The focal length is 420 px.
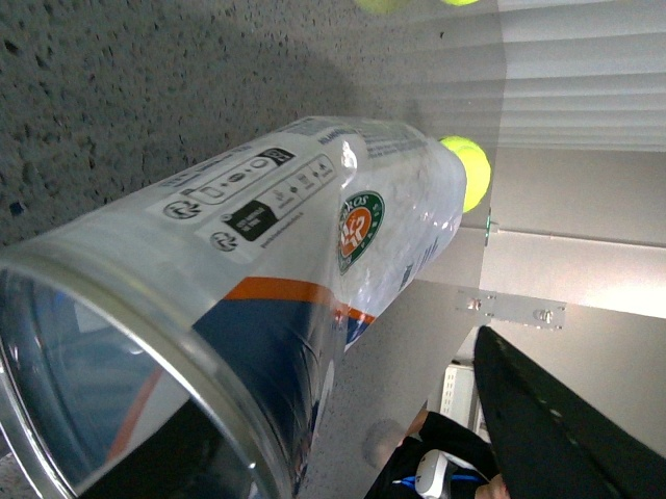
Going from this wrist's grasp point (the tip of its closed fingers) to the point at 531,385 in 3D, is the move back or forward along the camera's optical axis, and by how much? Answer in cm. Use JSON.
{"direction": "back", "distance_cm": 2.3}

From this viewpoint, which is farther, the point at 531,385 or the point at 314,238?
the point at 314,238

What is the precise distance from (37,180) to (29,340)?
0.036 m

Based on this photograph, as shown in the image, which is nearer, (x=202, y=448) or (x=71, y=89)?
(x=202, y=448)

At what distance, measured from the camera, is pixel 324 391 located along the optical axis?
0.329 feet

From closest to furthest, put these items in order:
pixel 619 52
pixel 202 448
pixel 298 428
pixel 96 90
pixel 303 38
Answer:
1. pixel 202 448
2. pixel 298 428
3. pixel 96 90
4. pixel 303 38
5. pixel 619 52

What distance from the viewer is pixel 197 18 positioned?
0.128 m

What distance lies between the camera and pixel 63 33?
9.5 centimetres

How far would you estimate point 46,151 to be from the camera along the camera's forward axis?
9.5 cm

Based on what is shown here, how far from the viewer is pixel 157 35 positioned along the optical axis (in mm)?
116

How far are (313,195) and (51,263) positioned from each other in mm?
59

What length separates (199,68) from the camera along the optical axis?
132 millimetres

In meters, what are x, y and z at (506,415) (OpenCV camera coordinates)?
(0.035, 0.033, 0.084)

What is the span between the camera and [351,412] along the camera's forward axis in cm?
31.6

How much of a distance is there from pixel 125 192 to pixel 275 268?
0.058m

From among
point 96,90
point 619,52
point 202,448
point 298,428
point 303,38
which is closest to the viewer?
point 202,448

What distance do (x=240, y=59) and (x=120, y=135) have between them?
0.197 feet

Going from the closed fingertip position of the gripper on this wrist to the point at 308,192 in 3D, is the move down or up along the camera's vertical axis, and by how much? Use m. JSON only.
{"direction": "up", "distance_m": 0.037}

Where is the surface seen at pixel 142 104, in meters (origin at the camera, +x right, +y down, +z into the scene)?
(-0.053, -0.042, 0.115)

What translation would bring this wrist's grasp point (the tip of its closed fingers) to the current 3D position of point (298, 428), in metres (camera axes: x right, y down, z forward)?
(-0.016, 0.013, -0.020)

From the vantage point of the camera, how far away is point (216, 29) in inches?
5.35

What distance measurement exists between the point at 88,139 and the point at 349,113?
0.538ft

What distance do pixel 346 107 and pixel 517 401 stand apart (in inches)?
7.69

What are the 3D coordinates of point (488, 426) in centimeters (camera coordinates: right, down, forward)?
(3.6, 4.0, 9.6)

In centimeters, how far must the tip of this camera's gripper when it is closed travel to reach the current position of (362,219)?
4.7

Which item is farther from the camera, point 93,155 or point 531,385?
point 93,155

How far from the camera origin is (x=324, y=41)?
20.3cm
